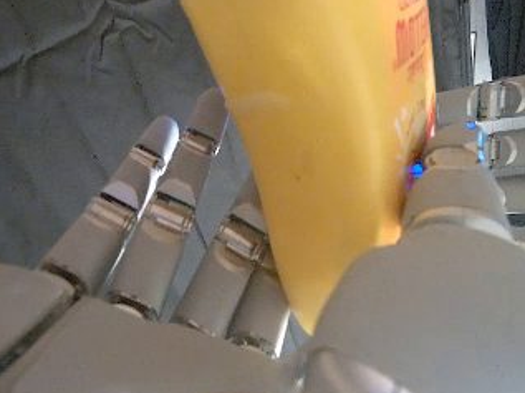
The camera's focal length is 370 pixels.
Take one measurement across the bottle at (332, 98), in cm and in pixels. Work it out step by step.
Actual size: about 5.7 cm
Opposite edges: (238, 127), (433, 68)
Apparent size = sqrt((433 - 238)^2 + (127 - 68)^2) = 204 px
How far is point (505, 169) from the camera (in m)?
0.189
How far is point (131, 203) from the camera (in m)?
0.106
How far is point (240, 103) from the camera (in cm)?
9.2
